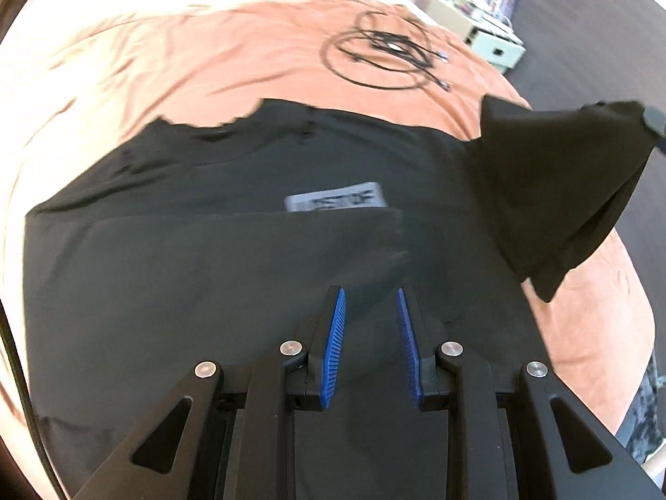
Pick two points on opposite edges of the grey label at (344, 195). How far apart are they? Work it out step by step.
Physical span ≈ 10.6 cm
Opposite edges: (285, 199), (383, 194)
Apparent span = √((383 − 285)² + (199 − 194)²) = 98 px
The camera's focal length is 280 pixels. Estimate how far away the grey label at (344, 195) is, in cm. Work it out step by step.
Depth = focal length × physical span / apparent span = 280 × 10.6 / 98 = 30.3 cm
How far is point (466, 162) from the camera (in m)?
0.38
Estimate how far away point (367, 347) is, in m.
0.21
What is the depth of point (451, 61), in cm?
56.3
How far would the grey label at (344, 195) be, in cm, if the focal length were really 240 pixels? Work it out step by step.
Depth = focal length × physical span / apparent span = 240 × 10.6 / 98 = 26.0 cm
